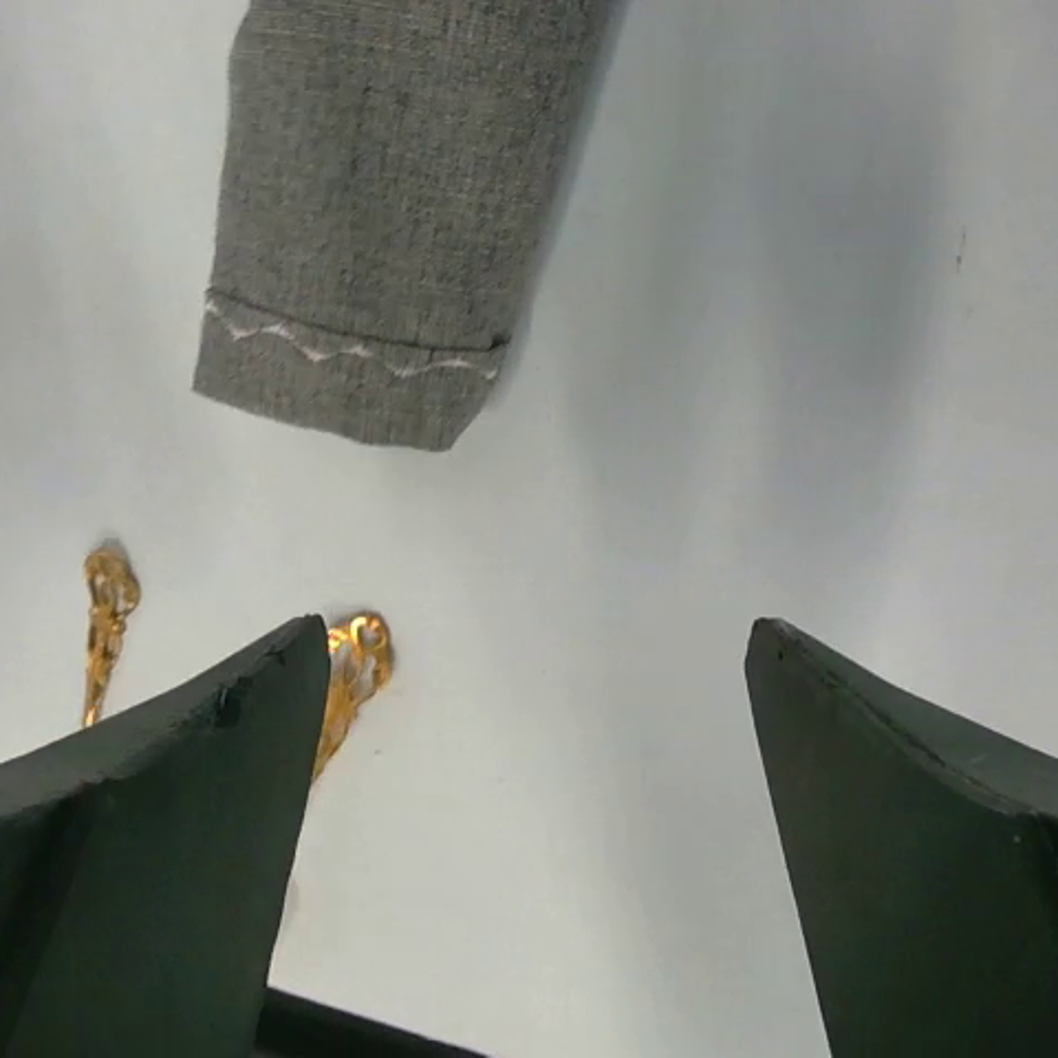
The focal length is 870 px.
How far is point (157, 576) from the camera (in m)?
0.324
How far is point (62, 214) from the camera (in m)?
0.281
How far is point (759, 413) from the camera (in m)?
0.227
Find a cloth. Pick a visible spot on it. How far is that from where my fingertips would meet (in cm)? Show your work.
Where the fingertips would meet: at (528, 637), depth ≈ 14.9 cm
Cloth: at (404, 126), depth ≈ 20.4 cm
Forward = object depth - fingertip depth = 20.4 - 14.9 = 5.5 cm
Right of the fingertips ≈ -3.0 cm
Down from the fingertips ≈ -11.5 cm
Straight-line distance = sqrt(forward^2 + right^2 + down^2) = sqrt(5.5^2 + (-3.0)^2 + (-11.5)^2) = 13.1 cm
